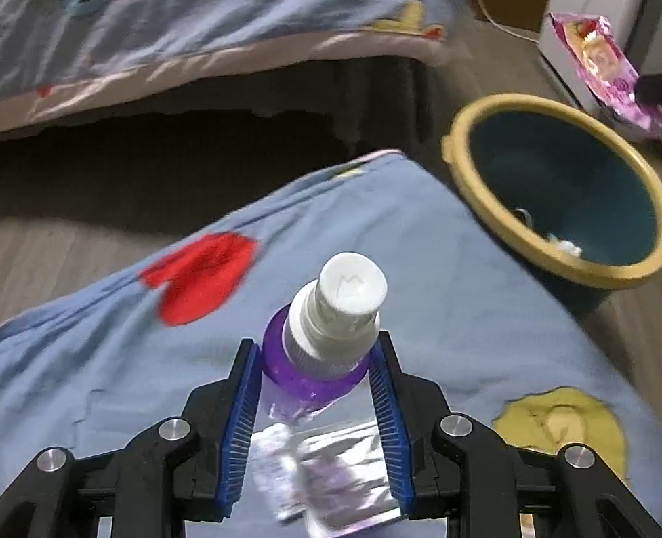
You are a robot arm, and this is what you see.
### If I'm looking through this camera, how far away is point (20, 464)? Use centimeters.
~20.5 centimeters

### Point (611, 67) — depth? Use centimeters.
~19.0 centimeters

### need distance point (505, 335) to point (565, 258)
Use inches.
~3.1 inches

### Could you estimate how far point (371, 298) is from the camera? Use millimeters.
~84 millimeters

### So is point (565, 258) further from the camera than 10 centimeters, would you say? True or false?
true

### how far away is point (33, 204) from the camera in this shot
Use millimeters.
~648 millimeters

